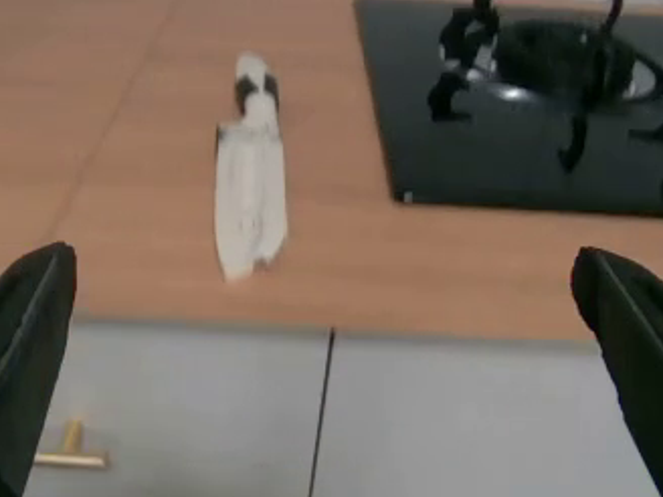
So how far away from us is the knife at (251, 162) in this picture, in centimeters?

Roughly 37.0 cm from the viewpoint.

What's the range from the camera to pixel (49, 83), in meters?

Estimated at 0.463 m.

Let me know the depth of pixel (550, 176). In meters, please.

Looks like 0.419 m.

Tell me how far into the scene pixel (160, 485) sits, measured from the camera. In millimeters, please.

481 mm or so.

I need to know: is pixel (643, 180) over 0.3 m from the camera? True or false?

true

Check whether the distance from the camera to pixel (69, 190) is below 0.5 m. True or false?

true

